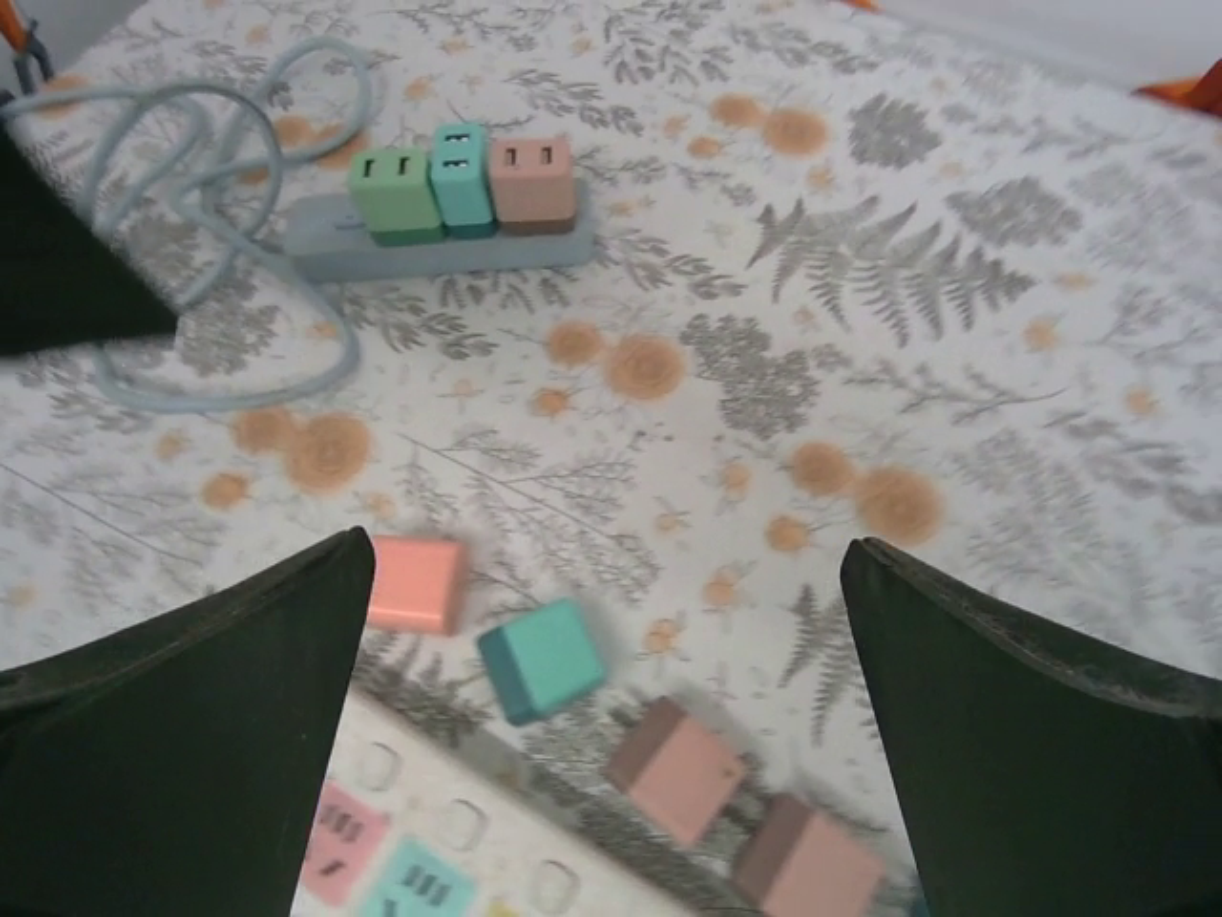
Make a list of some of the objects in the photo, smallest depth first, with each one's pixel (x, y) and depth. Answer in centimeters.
- pink cube block: [800, 862]; 28.1 cm
- pink cube block: [346, 833]; 29.1 cm
- pink cube block: [676, 770]; 29.8 cm
- teal cube block: [537, 663]; 31.7 cm
- pink cube block: [419, 585]; 33.4 cm
- pink cube block: [531, 182]; 37.6 cm
- teal cube block: [390, 190]; 37.7 cm
- teal cube block: [459, 153]; 37.9 cm
- gray rectangular tray: [325, 239]; 42.0 cm
- light blue cord: [247, 142]; 49.5 cm

